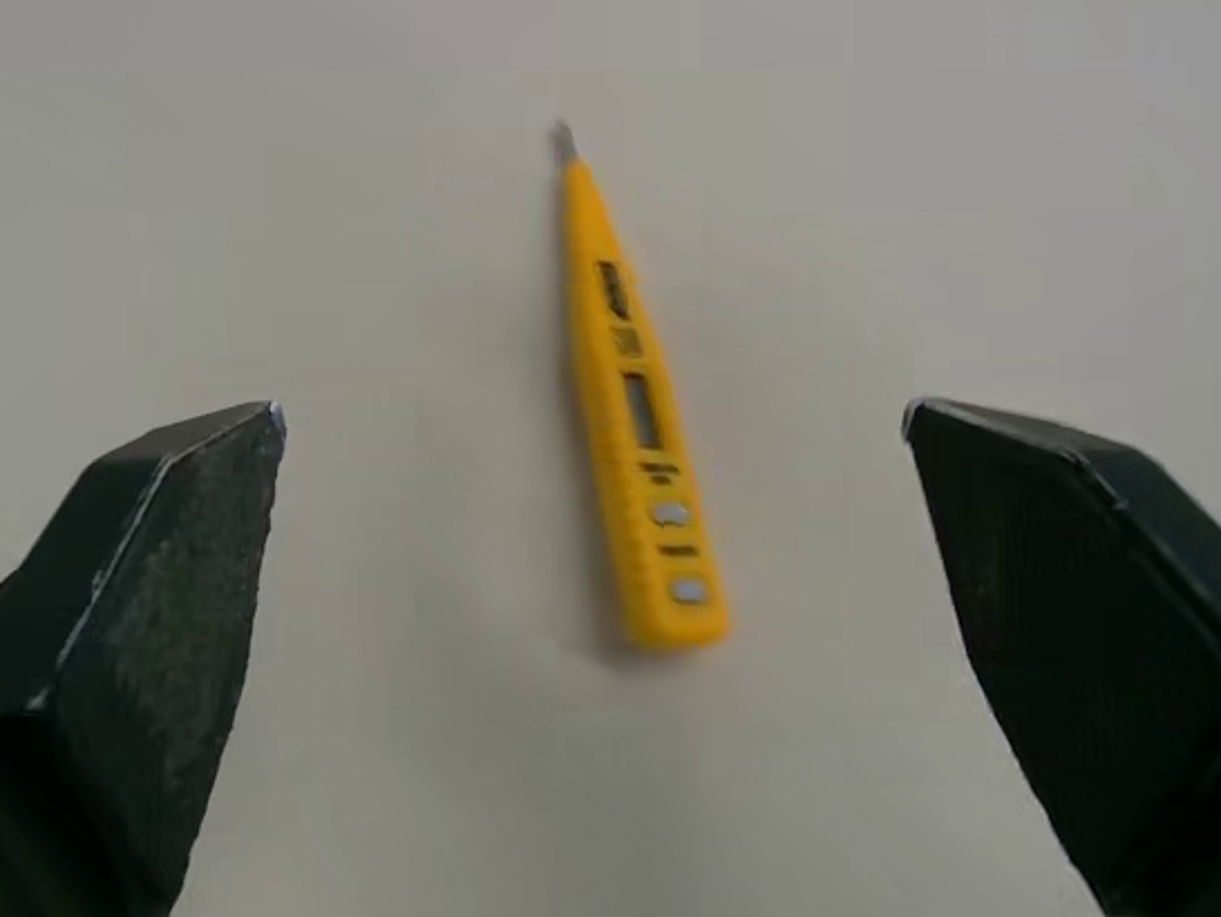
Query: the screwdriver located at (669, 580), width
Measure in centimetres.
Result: Around 1.8 cm
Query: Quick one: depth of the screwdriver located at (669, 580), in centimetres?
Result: Around 15.0 cm
